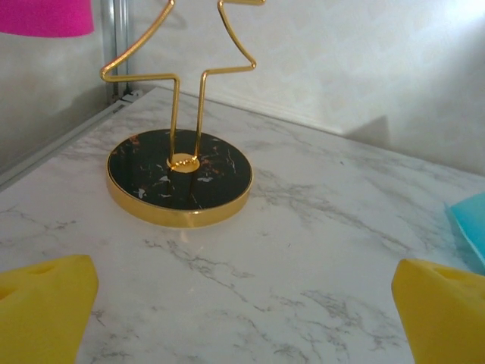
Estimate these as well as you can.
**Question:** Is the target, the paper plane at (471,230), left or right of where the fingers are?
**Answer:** right

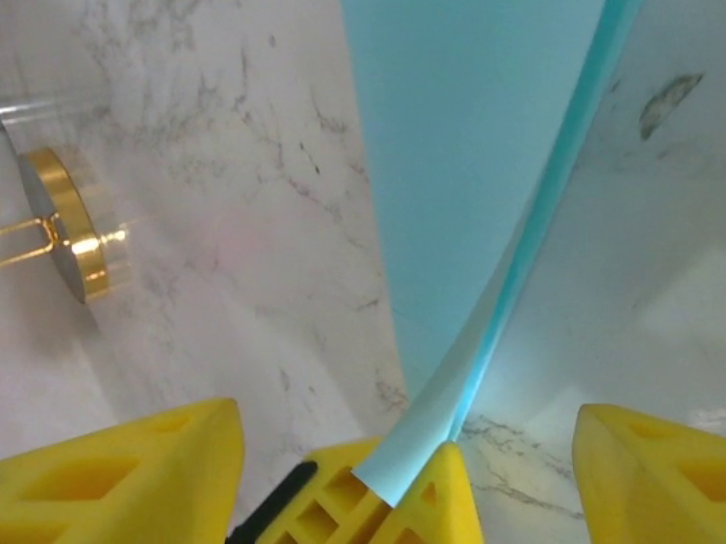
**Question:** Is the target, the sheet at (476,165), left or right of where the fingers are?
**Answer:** right

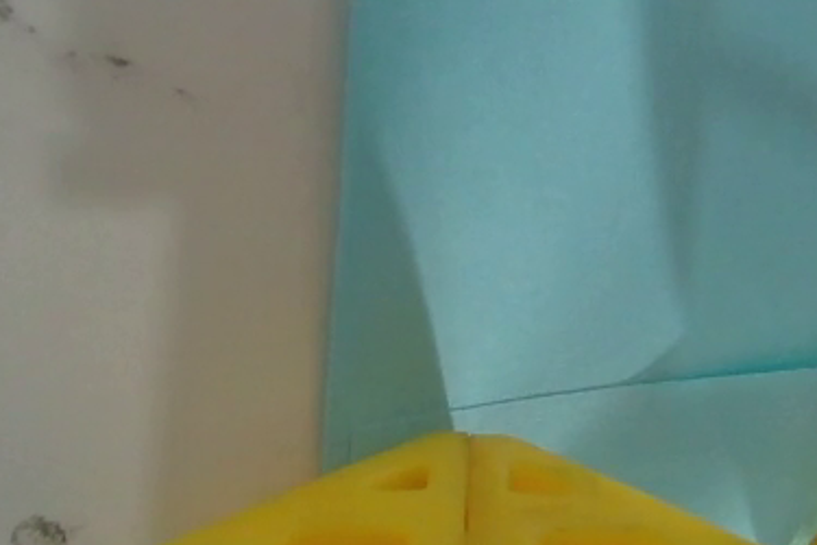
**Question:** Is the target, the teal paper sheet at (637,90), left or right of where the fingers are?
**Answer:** right

